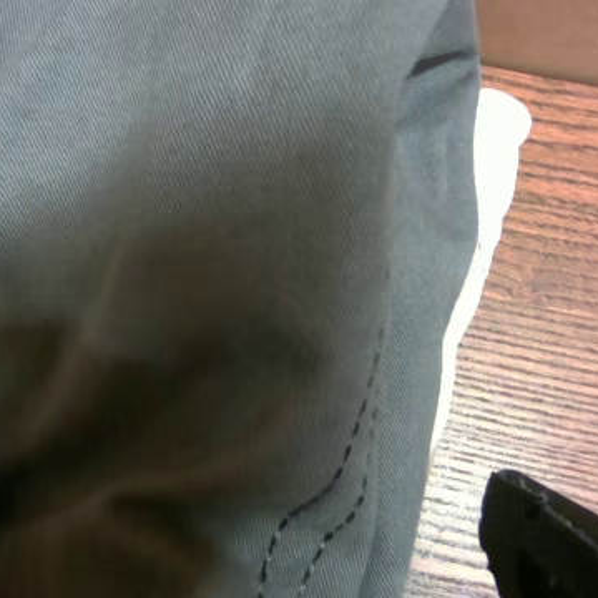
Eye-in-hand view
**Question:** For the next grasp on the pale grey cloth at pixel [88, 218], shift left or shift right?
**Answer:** Left.

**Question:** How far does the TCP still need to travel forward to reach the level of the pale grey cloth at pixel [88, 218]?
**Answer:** 1.4 centimeters.

